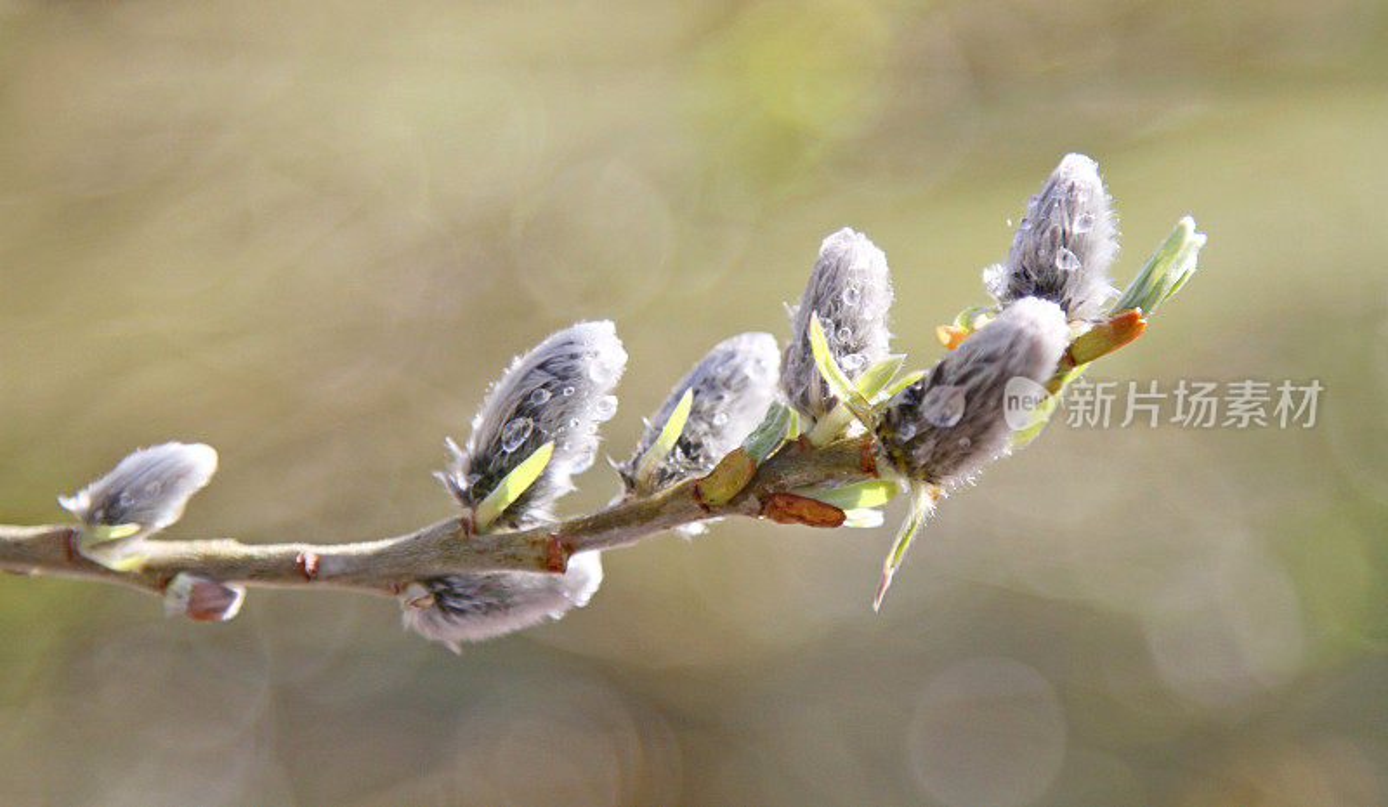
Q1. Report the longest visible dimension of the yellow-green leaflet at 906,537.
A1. 12 mm

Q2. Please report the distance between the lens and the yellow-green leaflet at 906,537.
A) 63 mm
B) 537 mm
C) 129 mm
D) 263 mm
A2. C

